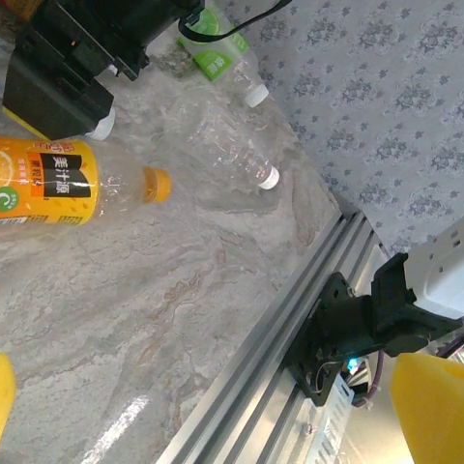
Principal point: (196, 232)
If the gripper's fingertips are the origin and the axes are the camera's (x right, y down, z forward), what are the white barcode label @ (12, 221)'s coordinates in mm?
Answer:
(-114, -42, 139)
